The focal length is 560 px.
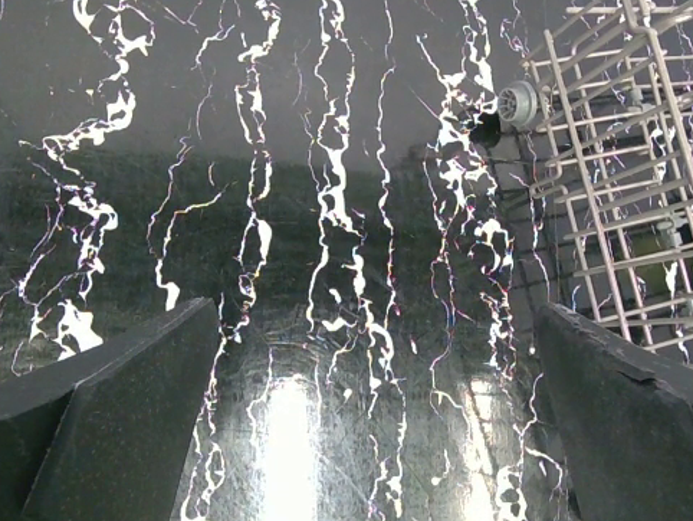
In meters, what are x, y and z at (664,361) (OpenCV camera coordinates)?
(0.059, 0.019, 0.100)

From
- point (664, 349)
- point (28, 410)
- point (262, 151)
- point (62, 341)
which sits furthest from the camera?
point (664, 349)

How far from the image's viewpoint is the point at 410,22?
457 millimetres

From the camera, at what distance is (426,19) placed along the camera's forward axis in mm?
462

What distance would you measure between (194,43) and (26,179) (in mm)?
144

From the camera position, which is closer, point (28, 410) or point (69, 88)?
point (28, 410)

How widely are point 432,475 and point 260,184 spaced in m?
0.238

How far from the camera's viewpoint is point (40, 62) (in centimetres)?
36.9

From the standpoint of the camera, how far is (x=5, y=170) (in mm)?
352

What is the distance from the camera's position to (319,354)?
0.389 meters

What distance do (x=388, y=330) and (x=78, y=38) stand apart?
290 mm

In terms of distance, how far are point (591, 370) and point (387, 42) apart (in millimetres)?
390

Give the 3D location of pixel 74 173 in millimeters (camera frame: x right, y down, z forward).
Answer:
(-172, -55, 364)

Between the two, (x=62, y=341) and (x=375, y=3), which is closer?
(x=62, y=341)

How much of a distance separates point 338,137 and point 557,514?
33.1 centimetres

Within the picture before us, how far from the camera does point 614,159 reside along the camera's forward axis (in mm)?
493

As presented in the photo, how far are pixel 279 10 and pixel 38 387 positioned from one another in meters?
0.395

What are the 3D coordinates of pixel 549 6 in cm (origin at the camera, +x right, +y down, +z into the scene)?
(19.1, -23.8, 50.5)

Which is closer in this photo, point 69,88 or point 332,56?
point 69,88

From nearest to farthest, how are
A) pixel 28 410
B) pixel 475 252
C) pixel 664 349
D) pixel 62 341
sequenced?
1. pixel 28 410
2. pixel 62 341
3. pixel 475 252
4. pixel 664 349

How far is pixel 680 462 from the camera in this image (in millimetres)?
79

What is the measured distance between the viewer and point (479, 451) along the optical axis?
0.411 metres

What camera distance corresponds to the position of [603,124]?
49.5 cm
